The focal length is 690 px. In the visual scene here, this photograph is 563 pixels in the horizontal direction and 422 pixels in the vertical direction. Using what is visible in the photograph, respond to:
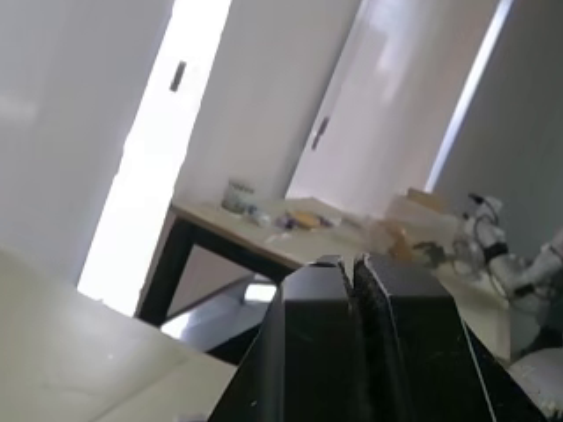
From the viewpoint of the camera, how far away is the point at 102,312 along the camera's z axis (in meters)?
0.792

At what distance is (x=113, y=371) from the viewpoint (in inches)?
26.07

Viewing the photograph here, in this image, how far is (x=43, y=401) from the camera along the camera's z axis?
0.561m

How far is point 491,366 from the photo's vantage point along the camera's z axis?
0.068 meters

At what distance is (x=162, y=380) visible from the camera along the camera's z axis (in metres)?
0.687

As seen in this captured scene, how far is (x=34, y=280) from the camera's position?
2.628 feet
